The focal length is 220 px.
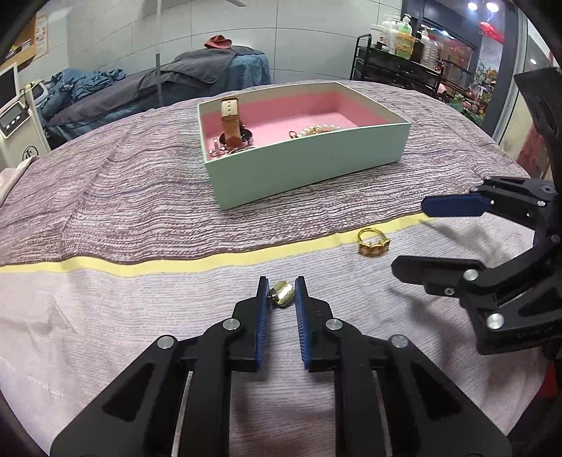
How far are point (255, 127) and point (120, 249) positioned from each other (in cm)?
21.5

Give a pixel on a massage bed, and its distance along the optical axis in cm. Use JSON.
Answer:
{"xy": [197, 74], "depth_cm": 61.5}

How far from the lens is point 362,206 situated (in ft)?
0.555

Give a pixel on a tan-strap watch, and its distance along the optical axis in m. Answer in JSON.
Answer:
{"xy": [231, 121], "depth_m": 0.196}

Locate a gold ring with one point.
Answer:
(373, 242)

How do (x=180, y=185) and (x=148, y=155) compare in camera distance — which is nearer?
(x=180, y=185)

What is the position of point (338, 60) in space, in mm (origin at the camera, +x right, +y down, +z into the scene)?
(357, -1026, 1010)

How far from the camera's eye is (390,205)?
0.562 ft

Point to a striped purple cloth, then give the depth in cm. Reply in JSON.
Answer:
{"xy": [123, 197], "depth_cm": 17.6}

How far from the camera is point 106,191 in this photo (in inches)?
7.14

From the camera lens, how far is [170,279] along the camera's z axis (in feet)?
0.420

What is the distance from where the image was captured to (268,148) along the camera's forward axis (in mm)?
146

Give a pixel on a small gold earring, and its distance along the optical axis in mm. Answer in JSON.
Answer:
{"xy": [283, 294], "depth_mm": 121}

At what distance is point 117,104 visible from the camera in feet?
2.232

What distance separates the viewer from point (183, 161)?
217 mm

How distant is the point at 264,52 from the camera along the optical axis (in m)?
1.042

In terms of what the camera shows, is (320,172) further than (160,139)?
No

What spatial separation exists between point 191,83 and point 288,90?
629mm

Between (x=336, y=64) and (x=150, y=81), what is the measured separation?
1062 mm

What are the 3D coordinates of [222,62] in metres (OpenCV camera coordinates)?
(-0.219, -0.625, 0.627)

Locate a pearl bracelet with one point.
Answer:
(318, 129)

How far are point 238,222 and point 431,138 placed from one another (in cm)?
30.3

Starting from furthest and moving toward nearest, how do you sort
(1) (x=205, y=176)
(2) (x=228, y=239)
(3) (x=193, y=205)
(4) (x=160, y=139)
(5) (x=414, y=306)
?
1. (4) (x=160, y=139)
2. (1) (x=205, y=176)
3. (3) (x=193, y=205)
4. (2) (x=228, y=239)
5. (5) (x=414, y=306)
